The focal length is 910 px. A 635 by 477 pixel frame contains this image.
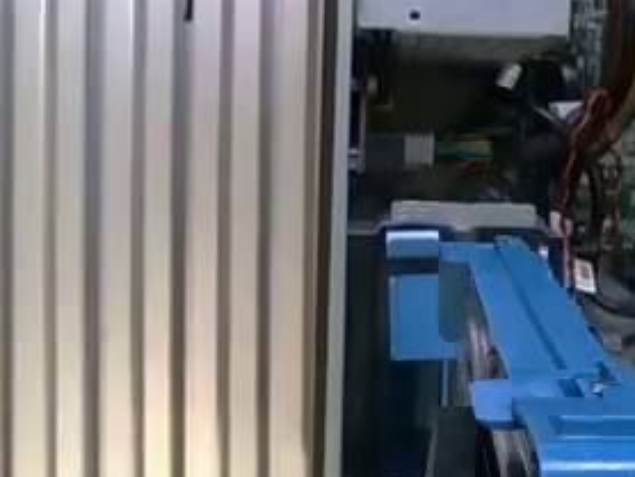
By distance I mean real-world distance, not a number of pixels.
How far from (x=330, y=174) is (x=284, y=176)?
0.18 metres

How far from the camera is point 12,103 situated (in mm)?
456

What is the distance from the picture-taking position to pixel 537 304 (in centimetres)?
17.9

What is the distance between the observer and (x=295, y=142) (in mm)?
446

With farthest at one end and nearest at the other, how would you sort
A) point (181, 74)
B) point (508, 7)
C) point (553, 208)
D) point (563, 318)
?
point (181, 74), point (553, 208), point (508, 7), point (563, 318)

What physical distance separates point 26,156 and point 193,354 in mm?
124

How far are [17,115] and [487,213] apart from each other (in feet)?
0.87

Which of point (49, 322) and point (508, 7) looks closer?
point (508, 7)

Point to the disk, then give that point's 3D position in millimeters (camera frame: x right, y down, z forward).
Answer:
(579, 455), at (33, 28, 113)

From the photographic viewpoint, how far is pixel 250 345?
1.503 ft

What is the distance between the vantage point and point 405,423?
29.6cm

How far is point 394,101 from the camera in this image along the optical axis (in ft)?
1.08

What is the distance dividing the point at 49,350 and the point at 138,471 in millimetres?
73

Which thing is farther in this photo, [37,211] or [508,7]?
[37,211]

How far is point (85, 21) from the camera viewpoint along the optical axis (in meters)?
0.45

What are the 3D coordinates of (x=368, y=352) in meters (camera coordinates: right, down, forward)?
(0.017, 0.036, 0.291)

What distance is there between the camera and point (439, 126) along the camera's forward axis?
35.2cm

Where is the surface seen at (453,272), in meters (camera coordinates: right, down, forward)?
(0.035, 0.009, 0.230)
